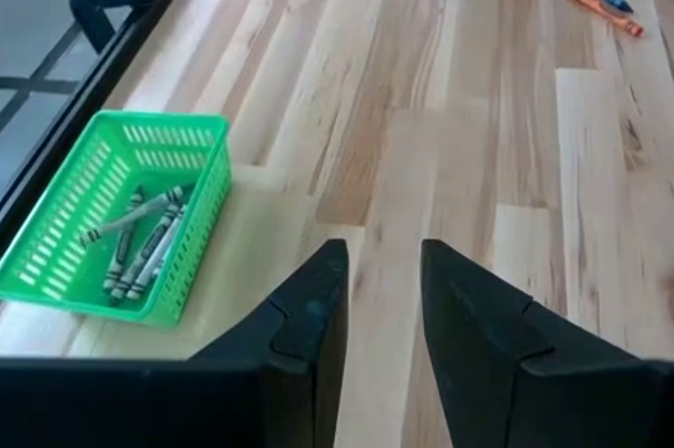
left or right of the gripper, the grey crayon seen at (120, 256)? Answer: Left.
Suppose you drive the end effector forward by 20 inches. Would you still come up short of the grey crayon seen at (120, 256)? Write 1 for yes and 0 for no. Answer: 0
